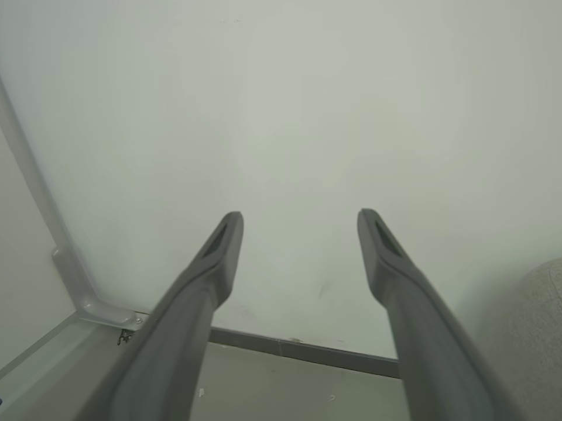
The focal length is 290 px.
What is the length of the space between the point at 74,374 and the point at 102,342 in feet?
0.30

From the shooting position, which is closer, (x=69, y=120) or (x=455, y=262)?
(x=455, y=262)

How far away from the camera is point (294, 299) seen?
534mm

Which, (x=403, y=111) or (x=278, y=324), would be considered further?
(x=278, y=324)

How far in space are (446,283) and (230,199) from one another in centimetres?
35.2

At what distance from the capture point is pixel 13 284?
1.891 ft

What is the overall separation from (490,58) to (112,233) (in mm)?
698

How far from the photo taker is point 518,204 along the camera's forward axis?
334mm

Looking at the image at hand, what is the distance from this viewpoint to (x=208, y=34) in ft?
1.23

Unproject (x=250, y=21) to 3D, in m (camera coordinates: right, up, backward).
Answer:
(-0.037, 0.232, -0.352)

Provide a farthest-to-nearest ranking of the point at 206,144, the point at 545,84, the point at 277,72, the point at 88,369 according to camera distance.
the point at 88,369 > the point at 206,144 > the point at 277,72 > the point at 545,84

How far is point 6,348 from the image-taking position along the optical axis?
1.848 ft

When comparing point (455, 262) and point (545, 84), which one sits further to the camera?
point (455, 262)

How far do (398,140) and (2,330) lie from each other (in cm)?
79.7

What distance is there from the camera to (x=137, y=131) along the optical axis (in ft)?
1.60

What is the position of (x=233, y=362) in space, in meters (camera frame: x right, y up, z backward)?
(-0.099, -0.323, -0.617)

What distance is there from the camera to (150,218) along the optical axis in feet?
1.86

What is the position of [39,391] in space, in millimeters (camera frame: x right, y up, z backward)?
(-516, -387, -599)

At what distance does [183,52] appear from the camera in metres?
0.40

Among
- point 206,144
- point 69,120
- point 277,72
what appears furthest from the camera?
point 69,120

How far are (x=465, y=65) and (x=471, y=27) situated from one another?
36 millimetres

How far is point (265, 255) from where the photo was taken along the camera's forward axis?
50.8 centimetres

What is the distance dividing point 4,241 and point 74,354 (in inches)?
12.38
